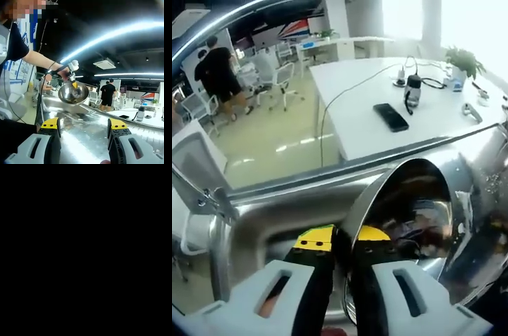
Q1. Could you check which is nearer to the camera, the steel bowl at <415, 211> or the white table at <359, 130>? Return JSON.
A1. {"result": "steel bowl"}

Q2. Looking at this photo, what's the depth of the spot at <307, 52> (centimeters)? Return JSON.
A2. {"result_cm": 325.0}

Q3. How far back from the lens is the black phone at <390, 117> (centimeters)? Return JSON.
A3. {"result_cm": 50.2}

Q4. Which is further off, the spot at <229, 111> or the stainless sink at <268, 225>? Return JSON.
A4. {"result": "spot at <229, 111>"}

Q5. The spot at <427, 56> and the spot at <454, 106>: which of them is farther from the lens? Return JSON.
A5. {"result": "spot at <427, 56>"}

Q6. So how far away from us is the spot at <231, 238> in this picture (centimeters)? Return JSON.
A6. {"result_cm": 27.3}

